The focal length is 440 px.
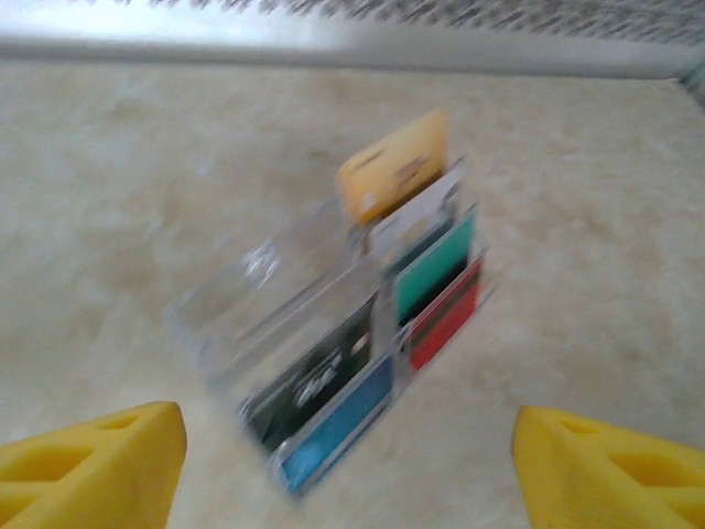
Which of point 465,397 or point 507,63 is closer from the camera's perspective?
point 465,397

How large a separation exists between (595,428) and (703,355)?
1.310ft

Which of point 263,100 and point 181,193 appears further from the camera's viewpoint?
point 263,100

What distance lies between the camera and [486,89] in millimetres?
493

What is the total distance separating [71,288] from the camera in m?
0.265

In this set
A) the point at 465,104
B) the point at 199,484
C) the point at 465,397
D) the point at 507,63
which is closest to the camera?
the point at 199,484

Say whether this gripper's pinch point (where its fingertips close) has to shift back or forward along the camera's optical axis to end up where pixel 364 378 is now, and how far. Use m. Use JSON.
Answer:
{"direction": "forward", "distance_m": 0.136}

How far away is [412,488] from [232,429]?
0.112m

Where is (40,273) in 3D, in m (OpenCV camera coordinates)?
(-0.188, 0.003, 0.264)

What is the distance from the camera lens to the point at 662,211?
1.521 ft

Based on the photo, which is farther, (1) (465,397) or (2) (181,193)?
(2) (181,193)

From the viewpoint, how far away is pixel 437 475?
10.44 inches

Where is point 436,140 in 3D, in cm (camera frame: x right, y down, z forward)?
(5.6, -7.8, 26.4)

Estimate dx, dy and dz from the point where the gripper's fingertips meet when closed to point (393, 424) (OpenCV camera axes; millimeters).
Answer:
(30, 65, 180)

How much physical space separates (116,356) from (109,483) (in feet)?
0.690

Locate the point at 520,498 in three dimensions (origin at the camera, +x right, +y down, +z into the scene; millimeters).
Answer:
(111, 145, 271)

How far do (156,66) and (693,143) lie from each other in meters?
0.641

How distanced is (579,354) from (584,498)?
1.019 ft

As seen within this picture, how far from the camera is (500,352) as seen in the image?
1.055 feet

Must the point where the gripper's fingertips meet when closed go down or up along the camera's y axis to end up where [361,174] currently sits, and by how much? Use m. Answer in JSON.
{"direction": "up", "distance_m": 0.083}

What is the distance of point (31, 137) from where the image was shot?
31.0 cm

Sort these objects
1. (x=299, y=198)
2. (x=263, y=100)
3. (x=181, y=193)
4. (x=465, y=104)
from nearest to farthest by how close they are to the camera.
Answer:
(x=181, y=193), (x=299, y=198), (x=263, y=100), (x=465, y=104)

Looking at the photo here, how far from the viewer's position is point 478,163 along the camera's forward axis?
1.388 feet

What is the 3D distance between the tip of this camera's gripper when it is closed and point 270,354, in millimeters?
119

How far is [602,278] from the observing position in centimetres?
38.8

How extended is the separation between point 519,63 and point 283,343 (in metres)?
0.513

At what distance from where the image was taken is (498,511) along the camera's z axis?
0.263 m
